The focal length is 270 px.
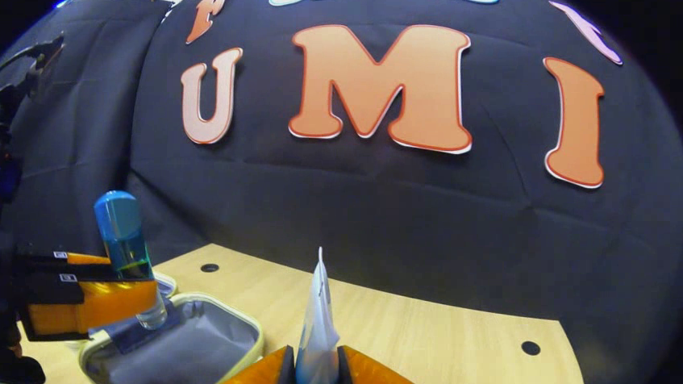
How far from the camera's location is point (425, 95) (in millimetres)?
441

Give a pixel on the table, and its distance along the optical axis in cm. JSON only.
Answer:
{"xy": [438, 340], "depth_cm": 41.2}

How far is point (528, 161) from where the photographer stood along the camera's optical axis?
39.3 cm

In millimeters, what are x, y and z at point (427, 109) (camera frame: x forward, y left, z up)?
(445, -161, 178)

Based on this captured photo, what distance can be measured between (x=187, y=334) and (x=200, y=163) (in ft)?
1.80

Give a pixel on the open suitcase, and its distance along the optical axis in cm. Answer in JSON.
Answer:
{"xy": [172, 348], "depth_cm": 29.8}

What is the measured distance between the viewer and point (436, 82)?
1.400ft

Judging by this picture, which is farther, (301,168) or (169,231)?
(169,231)

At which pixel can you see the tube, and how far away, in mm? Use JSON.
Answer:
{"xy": [317, 332], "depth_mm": 101}

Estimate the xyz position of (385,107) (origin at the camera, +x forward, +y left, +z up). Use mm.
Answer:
(475, -86, 186)

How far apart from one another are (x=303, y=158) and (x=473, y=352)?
1.932ft

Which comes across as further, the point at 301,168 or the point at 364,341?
the point at 301,168

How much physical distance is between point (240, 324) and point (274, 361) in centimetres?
33.5

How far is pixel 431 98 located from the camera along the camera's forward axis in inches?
17.22

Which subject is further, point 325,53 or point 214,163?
point 214,163

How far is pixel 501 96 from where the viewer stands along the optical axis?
386 millimetres

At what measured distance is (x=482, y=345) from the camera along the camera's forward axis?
38.6cm

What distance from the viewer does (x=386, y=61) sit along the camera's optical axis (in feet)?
1.49

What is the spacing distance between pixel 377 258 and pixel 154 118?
93.6 cm

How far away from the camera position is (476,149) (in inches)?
16.93
